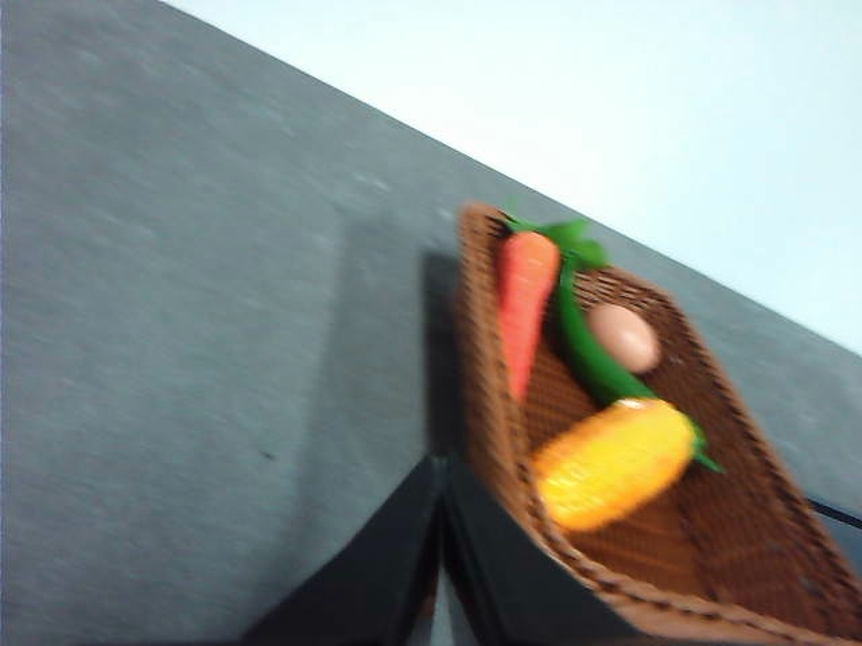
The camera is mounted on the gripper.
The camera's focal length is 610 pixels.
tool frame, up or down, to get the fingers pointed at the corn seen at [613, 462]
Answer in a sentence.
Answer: The gripper should go down.
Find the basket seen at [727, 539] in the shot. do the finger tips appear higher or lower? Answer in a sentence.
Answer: In the shot, the finger tips appear higher than the basket seen at [727, 539].
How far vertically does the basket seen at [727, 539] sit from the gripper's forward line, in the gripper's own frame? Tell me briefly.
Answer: Should be 15.2 cm down.
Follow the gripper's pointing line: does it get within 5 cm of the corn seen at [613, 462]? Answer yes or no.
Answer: no
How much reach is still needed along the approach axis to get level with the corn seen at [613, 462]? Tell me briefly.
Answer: Around 13.6 cm to go.
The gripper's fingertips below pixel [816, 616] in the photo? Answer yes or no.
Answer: No.
